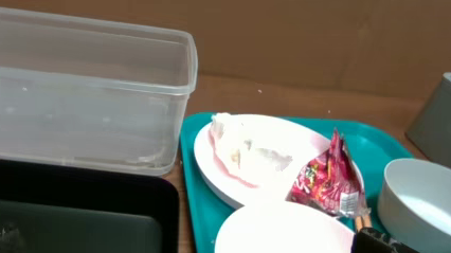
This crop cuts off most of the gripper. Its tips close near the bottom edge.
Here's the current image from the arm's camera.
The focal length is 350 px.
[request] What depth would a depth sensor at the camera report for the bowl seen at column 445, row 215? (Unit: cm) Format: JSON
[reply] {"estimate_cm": 36.3}
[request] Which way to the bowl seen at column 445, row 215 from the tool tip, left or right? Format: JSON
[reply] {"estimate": "right"}
